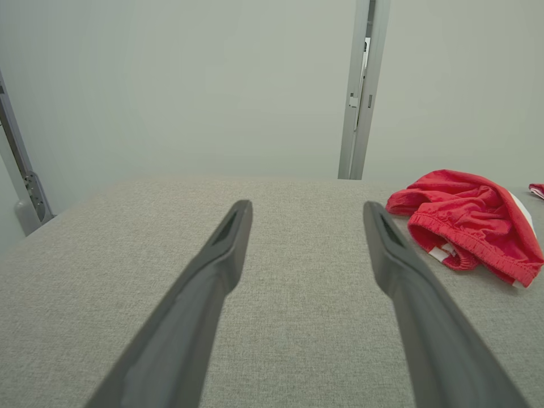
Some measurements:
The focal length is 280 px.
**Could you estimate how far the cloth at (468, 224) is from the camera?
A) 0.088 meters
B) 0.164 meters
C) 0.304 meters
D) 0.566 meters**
C

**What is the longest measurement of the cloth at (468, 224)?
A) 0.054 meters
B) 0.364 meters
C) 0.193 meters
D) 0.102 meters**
C

